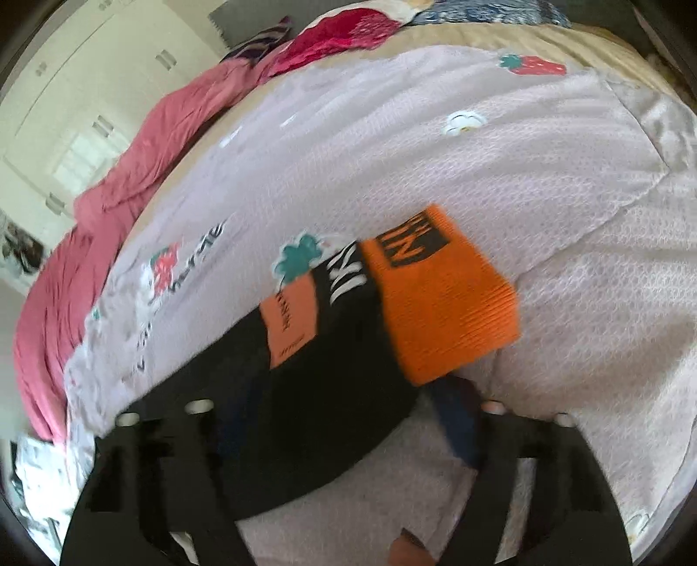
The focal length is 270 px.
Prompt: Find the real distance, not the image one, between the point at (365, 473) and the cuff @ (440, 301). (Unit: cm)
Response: 8.1 cm

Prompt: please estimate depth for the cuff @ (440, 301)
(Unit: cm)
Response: 9.7 cm

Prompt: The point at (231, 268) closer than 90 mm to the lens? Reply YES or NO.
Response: NO

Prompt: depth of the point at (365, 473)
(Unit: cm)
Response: 9.6 cm

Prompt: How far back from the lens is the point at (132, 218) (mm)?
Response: 716 mm

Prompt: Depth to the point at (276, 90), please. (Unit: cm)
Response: 45.9 cm

